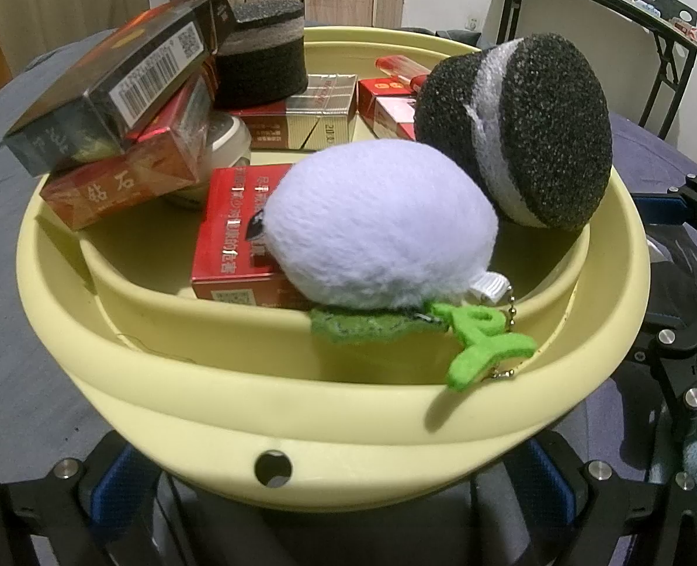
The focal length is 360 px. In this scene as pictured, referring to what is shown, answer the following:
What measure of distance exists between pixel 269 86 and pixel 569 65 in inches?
5.09

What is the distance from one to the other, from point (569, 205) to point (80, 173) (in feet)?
0.442

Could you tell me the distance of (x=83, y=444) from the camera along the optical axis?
92 mm

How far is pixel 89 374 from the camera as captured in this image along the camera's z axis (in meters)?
0.061

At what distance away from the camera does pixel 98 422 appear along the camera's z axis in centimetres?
9.8

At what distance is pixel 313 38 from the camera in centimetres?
20.0

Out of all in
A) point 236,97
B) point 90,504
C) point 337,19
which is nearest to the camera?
point 90,504

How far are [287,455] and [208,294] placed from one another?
0.049 metres

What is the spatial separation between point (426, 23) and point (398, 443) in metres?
2.103

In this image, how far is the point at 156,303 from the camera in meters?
0.073

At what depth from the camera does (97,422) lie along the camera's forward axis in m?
0.098

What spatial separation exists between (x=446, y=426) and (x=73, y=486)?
0.268ft

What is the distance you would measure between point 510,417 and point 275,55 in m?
0.163

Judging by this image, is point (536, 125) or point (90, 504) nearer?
point (90, 504)

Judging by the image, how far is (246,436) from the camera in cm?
6.0

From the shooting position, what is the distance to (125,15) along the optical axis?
112.7 centimetres

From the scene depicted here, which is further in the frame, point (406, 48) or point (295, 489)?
point (406, 48)

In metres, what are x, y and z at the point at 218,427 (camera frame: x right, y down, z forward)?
(-0.024, 0.027, 0.060)

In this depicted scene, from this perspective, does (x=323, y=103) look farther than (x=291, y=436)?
Yes

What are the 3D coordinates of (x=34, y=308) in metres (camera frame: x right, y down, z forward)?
(-0.079, 0.007, 0.064)

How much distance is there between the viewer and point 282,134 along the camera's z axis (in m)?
0.157

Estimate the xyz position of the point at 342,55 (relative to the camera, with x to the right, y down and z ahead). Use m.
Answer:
(-0.002, -0.154, 0.206)

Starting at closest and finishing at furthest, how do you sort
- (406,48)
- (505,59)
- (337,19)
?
(505,59) < (406,48) < (337,19)
